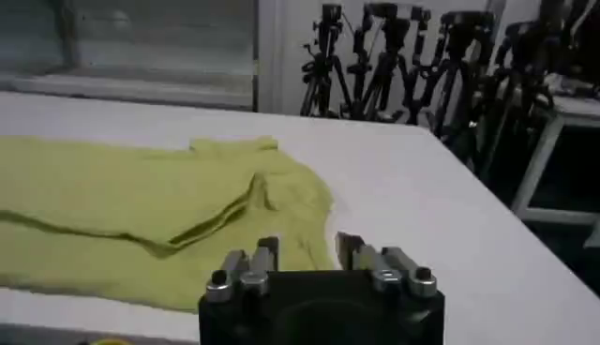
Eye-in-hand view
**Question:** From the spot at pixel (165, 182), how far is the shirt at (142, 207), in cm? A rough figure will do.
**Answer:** 6 centimetres

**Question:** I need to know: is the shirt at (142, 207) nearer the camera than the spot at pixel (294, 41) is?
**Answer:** yes

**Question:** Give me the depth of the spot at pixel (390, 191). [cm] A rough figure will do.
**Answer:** 45 centimetres

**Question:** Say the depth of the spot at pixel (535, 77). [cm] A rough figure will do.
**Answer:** 117 centimetres

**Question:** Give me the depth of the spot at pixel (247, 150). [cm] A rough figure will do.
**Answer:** 53 centimetres

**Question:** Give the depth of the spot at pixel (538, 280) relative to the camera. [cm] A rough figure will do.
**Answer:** 31 centimetres

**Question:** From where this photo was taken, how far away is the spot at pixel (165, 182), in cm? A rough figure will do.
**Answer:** 42 centimetres

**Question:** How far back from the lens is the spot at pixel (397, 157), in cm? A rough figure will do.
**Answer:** 57 centimetres

